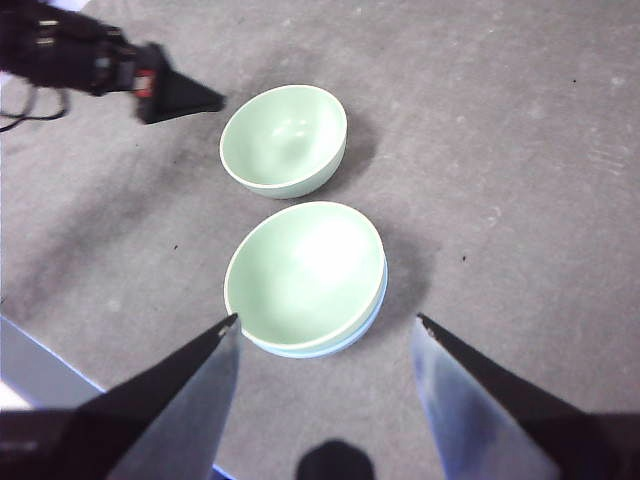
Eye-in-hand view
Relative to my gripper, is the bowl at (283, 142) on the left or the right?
Left.

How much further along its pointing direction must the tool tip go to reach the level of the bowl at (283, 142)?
Around 16.3 in.

